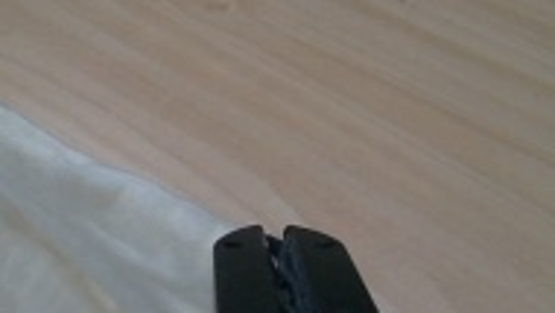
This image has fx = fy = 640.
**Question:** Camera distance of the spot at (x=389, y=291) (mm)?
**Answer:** around 191 millimetres

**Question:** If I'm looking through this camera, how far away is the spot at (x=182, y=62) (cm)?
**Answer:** around 24.9 centimetres

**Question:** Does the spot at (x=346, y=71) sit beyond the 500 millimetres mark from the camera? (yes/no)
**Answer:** no

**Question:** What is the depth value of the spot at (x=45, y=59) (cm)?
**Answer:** around 24.5 centimetres

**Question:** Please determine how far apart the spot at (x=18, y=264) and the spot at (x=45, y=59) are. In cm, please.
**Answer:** around 9.3 centimetres

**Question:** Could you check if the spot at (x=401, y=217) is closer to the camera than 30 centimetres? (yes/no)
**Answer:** yes

